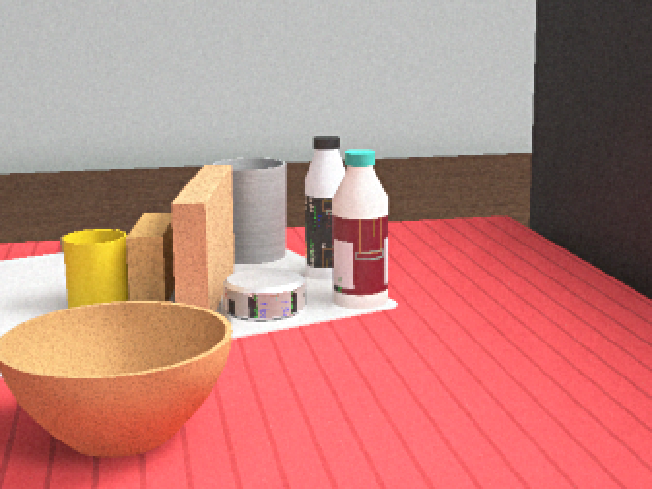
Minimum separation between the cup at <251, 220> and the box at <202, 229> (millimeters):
26
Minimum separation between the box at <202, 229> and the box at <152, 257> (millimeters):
22
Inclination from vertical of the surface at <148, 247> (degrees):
2
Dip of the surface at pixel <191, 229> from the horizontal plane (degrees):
90
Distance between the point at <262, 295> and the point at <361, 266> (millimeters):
110
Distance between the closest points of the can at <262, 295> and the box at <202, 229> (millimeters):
8
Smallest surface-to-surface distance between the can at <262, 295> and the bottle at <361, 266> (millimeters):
33
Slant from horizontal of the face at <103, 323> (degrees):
75
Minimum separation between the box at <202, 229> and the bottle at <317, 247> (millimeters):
87
